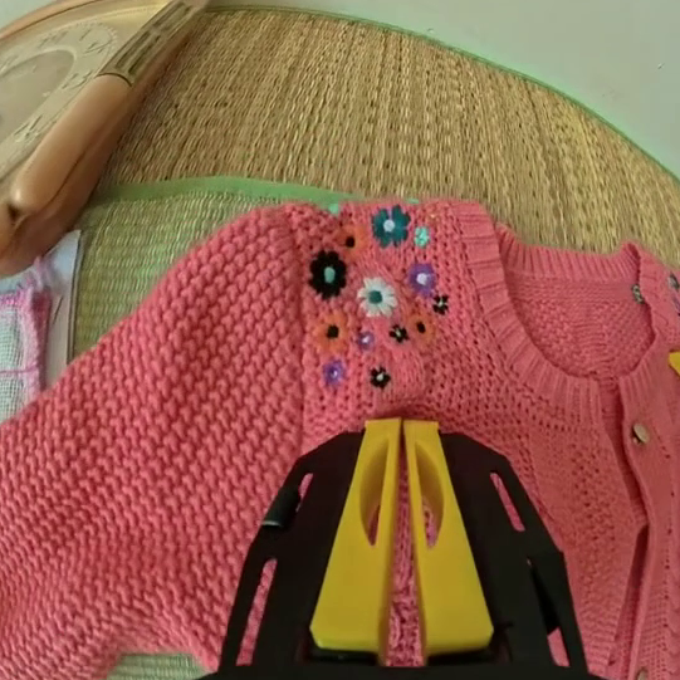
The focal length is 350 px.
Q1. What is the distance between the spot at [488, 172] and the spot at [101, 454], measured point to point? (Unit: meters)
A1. 0.257 m

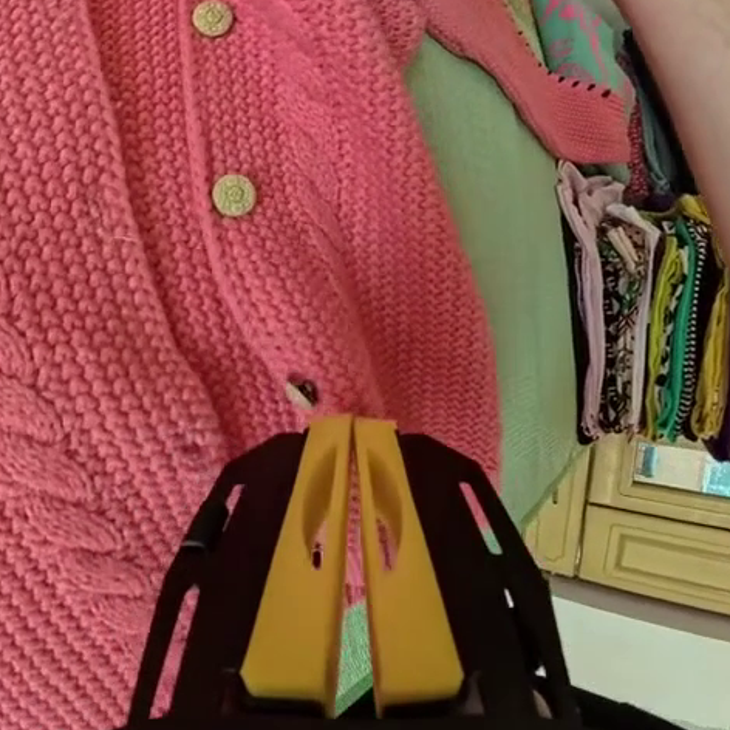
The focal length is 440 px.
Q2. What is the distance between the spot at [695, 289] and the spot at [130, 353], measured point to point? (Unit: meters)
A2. 0.591 m

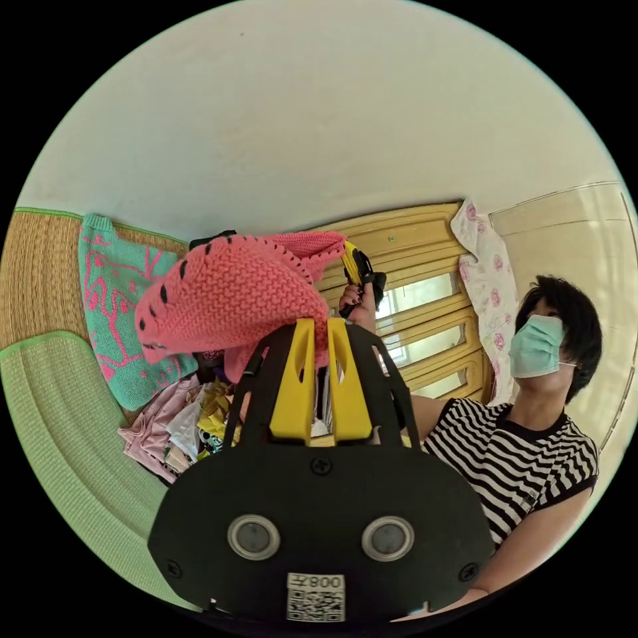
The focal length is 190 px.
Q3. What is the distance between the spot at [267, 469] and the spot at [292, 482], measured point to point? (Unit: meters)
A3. 0.008 m

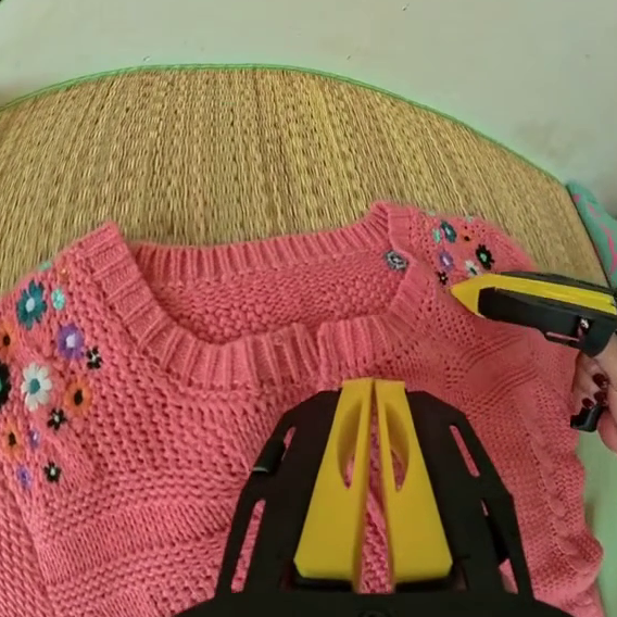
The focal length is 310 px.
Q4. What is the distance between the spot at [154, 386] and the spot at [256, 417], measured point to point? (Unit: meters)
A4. 0.054 m

